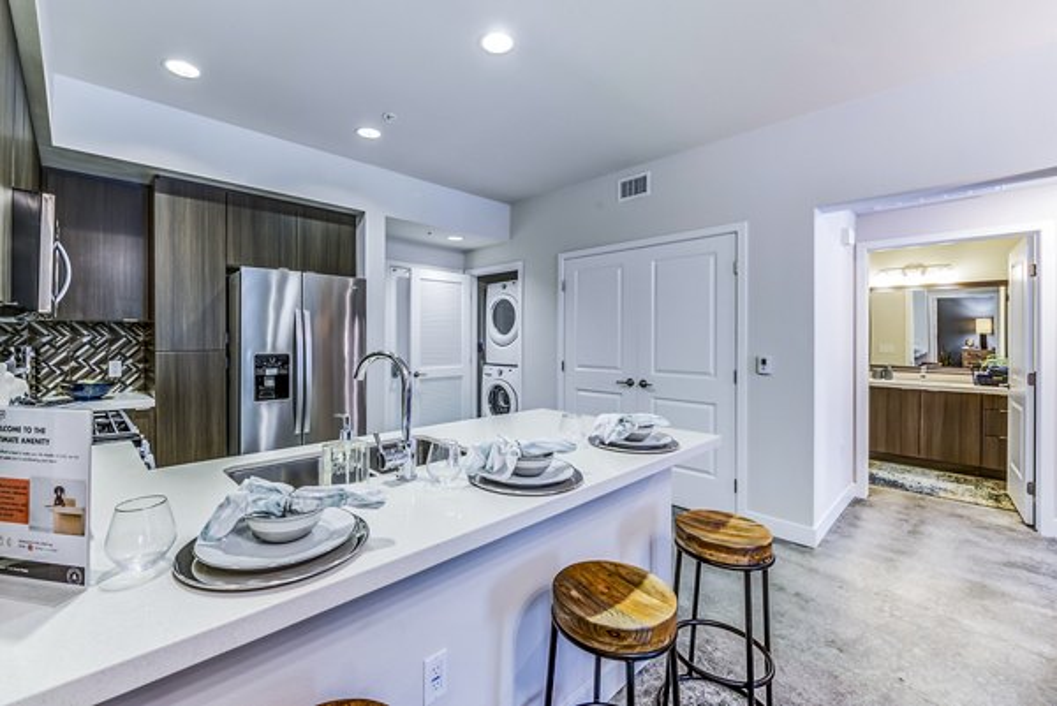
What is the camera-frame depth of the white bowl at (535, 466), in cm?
141.5
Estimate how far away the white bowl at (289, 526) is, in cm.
93.2
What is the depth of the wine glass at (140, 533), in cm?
84.4
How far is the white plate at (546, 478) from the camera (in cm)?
139.5
